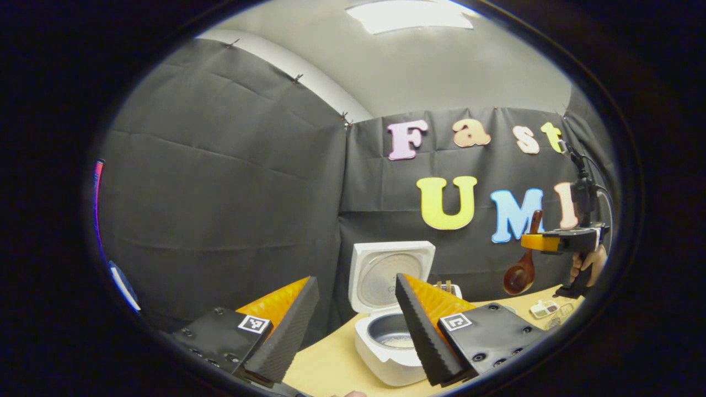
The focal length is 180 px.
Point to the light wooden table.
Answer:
(325, 364)

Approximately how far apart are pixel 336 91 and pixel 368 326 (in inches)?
115.33

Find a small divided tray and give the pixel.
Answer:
(545, 309)

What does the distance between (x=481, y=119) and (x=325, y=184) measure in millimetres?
1229

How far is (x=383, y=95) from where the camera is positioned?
8.001 feet

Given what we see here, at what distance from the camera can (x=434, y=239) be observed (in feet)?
2.92

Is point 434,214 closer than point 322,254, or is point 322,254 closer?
point 434,214

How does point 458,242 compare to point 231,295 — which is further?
point 458,242

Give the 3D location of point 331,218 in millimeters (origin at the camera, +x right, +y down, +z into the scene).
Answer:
(-156, 139, 1193)

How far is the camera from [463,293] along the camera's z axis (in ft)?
2.36

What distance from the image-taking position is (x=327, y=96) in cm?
201.9

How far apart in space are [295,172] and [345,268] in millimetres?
769

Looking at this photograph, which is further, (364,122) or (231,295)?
(364,122)

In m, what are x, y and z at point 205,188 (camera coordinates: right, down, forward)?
(-0.565, -0.054, 0.493)

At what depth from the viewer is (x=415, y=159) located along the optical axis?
1.08 meters

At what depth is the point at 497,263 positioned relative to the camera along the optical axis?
655mm

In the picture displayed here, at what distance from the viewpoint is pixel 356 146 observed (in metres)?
1.36

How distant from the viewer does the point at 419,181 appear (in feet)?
3.34

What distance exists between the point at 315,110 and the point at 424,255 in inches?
47.55
